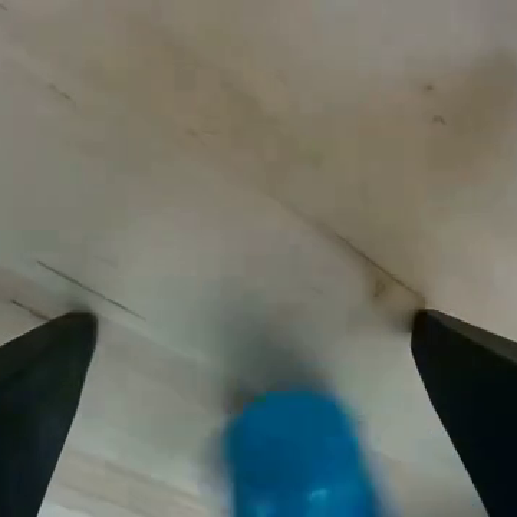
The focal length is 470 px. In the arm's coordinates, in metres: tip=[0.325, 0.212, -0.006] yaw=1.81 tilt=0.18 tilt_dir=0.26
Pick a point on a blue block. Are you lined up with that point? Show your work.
Blue block: pixel (295, 453)
Spot straight below the gripper: (262, 326)
Error right in the image: about 0.007 m
Error up in the image: about -0.024 m
Image right, in the arm's axes = (cos(yaw), sin(yaw)) = (cos(1.81), sin(1.81)) = (-0.237, 0.972)
Image up, in the arm's axes = (-sin(yaw), cos(yaw)) = (-0.972, -0.237)
Move = error right * image right + error up * image up = 0.007 * (-0.237, 0.972) + (-0.024) * (-0.972, -0.237) = (0.022, 0.012) m
Target = tip + move = (0.325, 0.212) + (0.022, 0.012) = (0.347, 0.224) m
Distance to move = sqrt(0.022^2 + 0.012^2) = 0.025 m
Lined up (within 0.02 m)? 0.025 >= 0.02, so no
